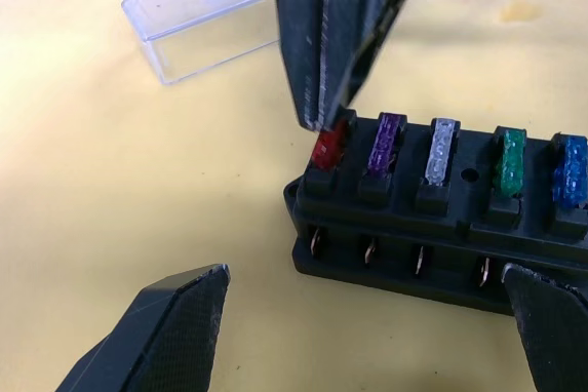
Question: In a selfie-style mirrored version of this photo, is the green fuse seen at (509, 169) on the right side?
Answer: no

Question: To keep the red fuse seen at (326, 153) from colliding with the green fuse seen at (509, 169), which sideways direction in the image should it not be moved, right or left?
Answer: right

